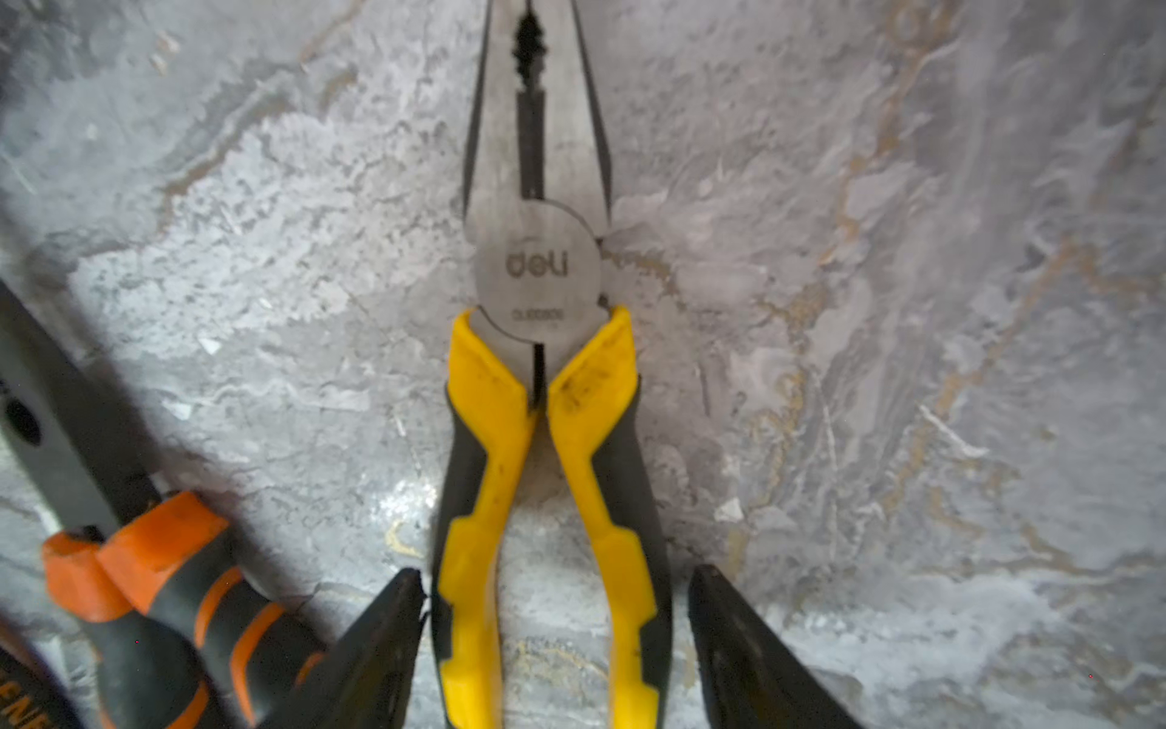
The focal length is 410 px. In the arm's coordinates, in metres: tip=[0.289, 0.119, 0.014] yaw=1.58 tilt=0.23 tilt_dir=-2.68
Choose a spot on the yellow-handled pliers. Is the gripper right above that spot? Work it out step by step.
Yellow-handled pliers: at (540, 350)
Spot straight below the gripper: (567, 570)
Gap right in the image ≈ -0.004 m
Gap up in the image ≈ 0.055 m
Image right, in the arm's axes = (cos(yaw), sin(yaw)) = (cos(1.58), sin(1.58)) = (-0.009, 1.000)
Image up, in the arm's axes = (-sin(yaw), cos(yaw)) = (-1.000, -0.009)
Move = gap right * image right + gap up * image up = -0.004 * (-0.009, 1.000) + 0.055 * (-1.000, -0.009) = (-0.055, -0.004) m
New position = tip + move = (0.289, 0.119) + (-0.055, -0.004) = (0.234, 0.115) m
Length of the move = sqrt((-0.055)^2 + (-0.004)^2) = 0.055 m
Lined up (within 0.02 m)? 0.055 >= 0.02, so no
